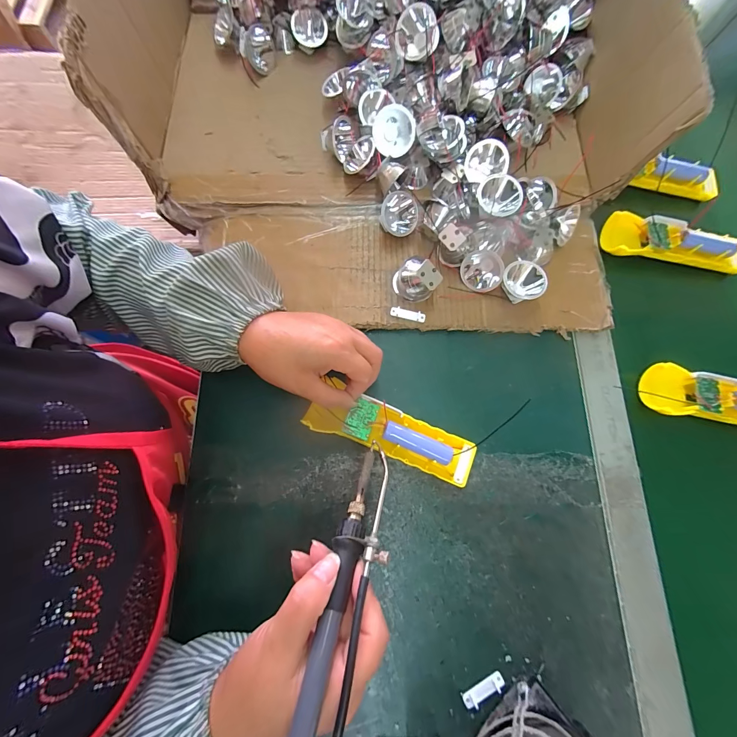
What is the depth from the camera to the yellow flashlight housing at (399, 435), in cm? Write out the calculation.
Edges: (312, 403), (472, 465)
Actual size parallel to the image plane: about 15.9 cm
Size in the image = sqrt((472 - 312)^2 + (465 - 403)^2) = 172 px
Focal length: about 330 px
Distance = focal length * actual size / size in the image = 330 * 15.9 / 172 = 30.5 cm
